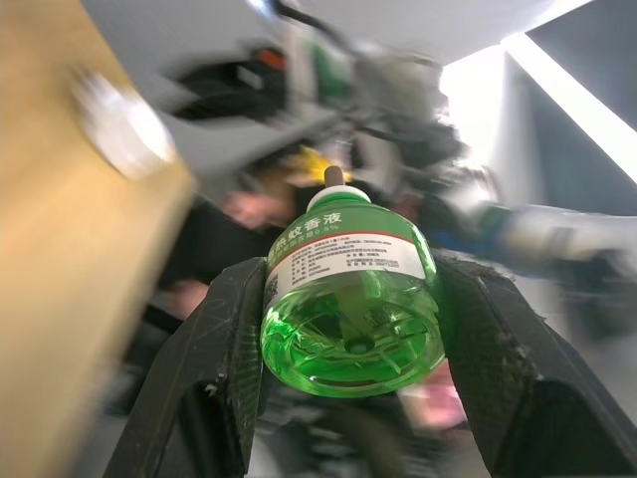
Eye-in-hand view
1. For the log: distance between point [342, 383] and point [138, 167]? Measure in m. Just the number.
0.365
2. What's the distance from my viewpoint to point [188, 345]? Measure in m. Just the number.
0.064
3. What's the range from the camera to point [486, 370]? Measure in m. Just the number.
0.067
